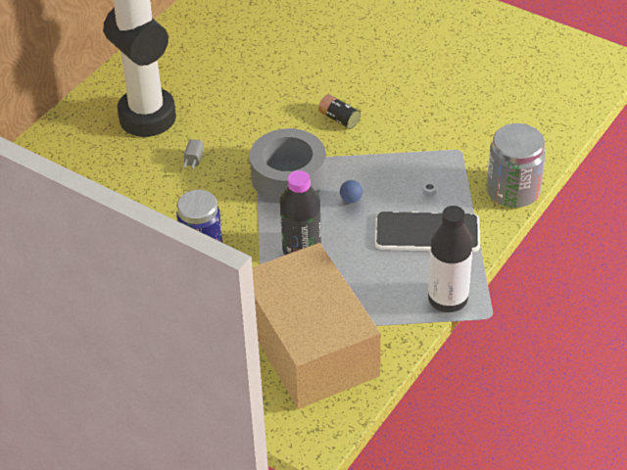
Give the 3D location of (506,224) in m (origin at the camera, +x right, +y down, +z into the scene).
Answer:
(0.285, -0.015, 2.136)

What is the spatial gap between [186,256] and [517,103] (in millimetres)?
1064

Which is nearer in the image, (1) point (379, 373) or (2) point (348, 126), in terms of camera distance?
(1) point (379, 373)

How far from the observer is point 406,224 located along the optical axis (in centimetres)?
212.8

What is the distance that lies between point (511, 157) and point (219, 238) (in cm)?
43.5

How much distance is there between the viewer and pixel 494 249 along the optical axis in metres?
2.103

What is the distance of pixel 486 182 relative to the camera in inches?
86.55

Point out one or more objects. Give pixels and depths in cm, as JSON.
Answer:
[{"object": "battery", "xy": [339, 111], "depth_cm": 227.4}, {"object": "ball", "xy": [351, 191], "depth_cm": 214.8}]

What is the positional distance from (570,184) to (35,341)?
70.83 inches

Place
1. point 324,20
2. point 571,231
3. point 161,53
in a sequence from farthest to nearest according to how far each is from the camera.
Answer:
1. point 571,231
2. point 324,20
3. point 161,53

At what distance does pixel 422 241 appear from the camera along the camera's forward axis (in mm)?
2104

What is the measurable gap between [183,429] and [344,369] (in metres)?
0.335

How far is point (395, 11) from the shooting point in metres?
2.493

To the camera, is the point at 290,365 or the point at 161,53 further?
the point at 161,53

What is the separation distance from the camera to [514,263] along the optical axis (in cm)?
307.4

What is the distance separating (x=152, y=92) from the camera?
7.372ft

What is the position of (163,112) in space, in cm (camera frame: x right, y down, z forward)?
(-23.6, -19.3, 227.4)

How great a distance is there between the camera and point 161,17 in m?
2.497
